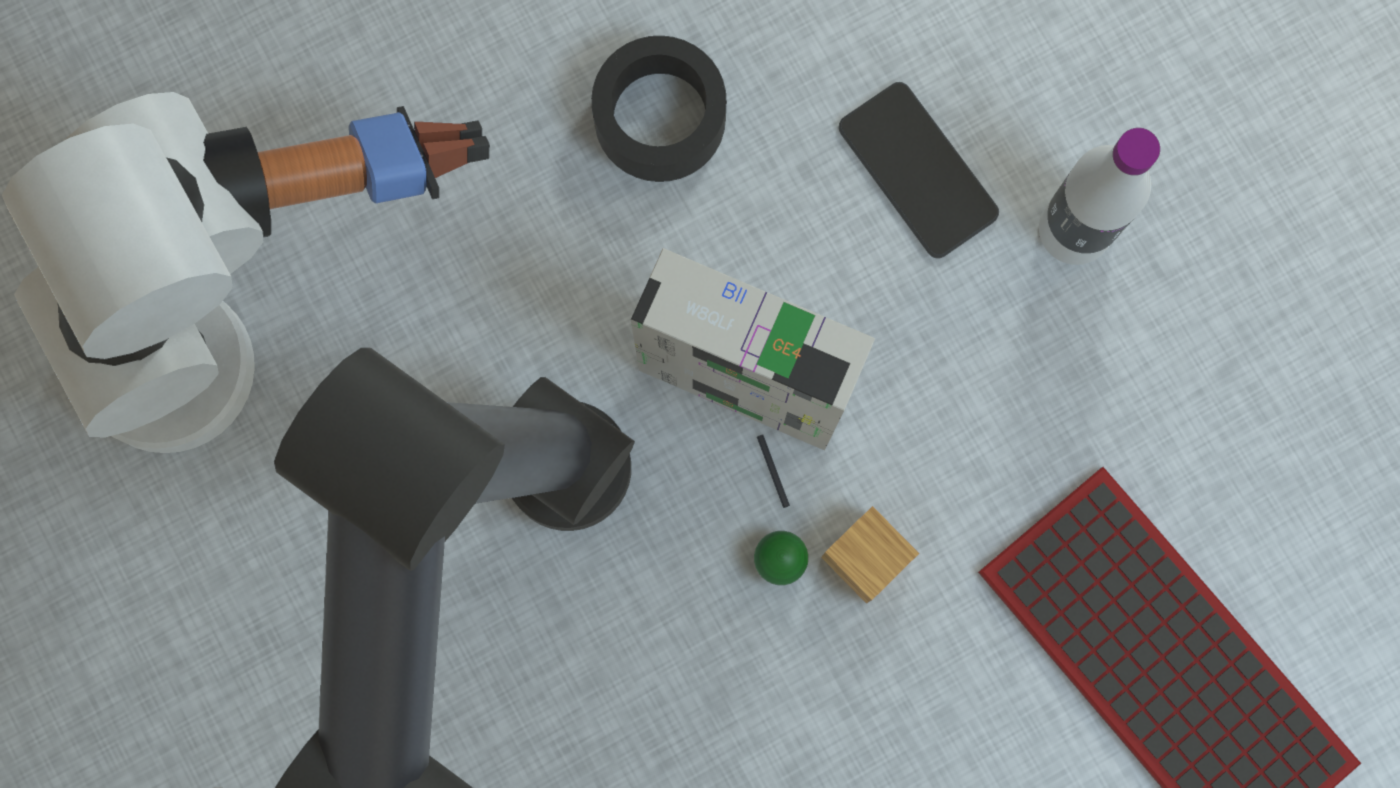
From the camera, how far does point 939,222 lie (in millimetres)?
1587

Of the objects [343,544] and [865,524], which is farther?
[865,524]

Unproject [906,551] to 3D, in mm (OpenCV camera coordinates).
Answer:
(158, 121, 1501)

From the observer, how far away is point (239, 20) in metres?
1.622

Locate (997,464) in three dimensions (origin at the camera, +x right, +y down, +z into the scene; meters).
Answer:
(0.237, 0.056, 1.564)

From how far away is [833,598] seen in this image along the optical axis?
5.073 ft

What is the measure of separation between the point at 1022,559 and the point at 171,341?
66.6 centimetres

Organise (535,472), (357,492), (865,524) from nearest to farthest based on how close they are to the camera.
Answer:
(357,492)
(535,472)
(865,524)

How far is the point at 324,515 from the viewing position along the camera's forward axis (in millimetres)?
1556

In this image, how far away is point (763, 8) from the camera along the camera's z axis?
1.625 m

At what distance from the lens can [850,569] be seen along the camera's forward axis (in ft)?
4.918

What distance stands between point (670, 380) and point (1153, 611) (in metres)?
0.420

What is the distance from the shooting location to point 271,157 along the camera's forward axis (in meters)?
1.405

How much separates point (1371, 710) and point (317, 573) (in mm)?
835

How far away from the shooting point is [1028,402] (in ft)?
5.157

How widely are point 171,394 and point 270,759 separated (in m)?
0.303

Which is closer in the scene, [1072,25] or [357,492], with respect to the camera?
[357,492]

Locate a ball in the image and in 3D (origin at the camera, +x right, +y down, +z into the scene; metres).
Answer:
(781, 558), at (0.063, 0.127, 1.509)
